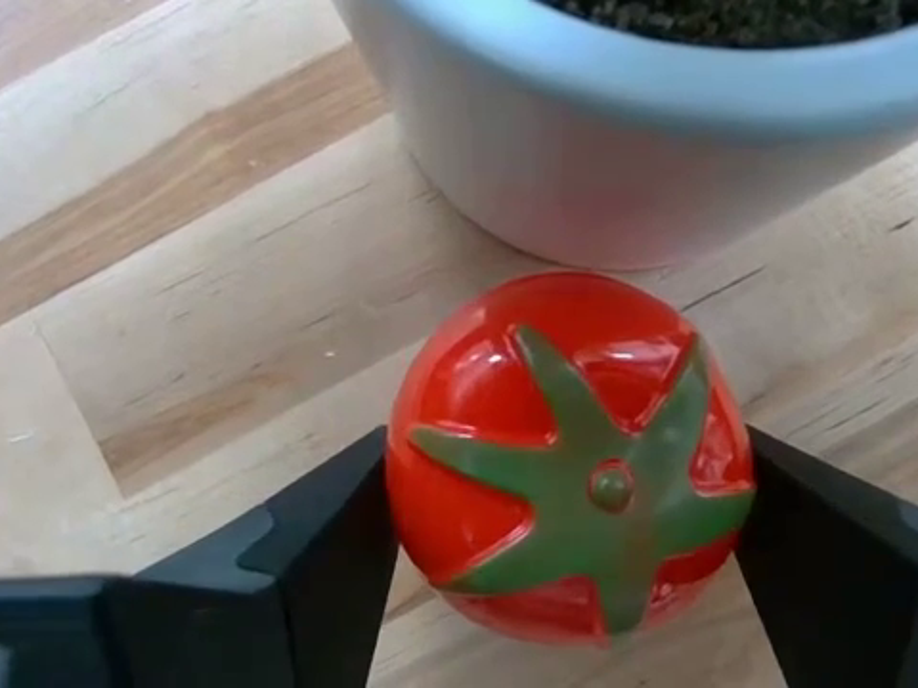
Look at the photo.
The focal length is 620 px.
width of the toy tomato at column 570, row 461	49 mm.
